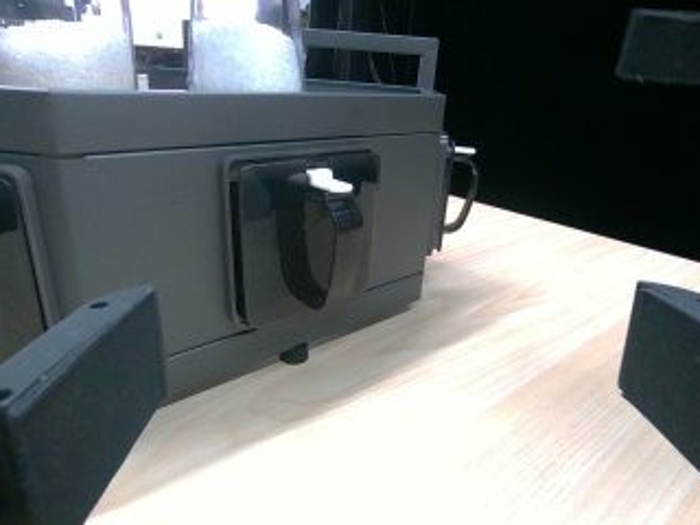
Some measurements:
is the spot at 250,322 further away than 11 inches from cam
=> no
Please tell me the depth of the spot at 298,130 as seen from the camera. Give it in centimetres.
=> 20.2
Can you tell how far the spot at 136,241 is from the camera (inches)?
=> 6.8
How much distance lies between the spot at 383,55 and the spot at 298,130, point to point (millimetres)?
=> 1262
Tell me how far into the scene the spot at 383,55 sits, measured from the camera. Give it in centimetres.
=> 134.2
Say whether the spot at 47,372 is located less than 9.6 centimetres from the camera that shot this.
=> yes
